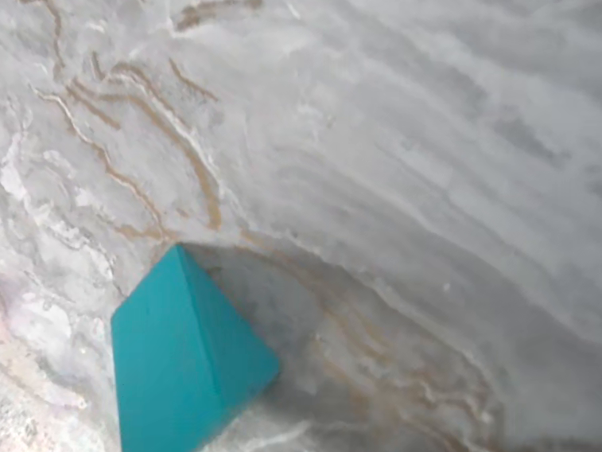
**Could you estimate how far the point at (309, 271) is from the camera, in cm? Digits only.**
12.8

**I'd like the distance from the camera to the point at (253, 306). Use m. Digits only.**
0.130

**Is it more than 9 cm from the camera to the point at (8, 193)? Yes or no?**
Yes.

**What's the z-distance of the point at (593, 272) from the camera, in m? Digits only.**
0.118

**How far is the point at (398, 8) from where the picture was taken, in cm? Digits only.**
12.9

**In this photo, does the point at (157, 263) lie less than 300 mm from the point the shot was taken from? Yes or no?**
Yes.

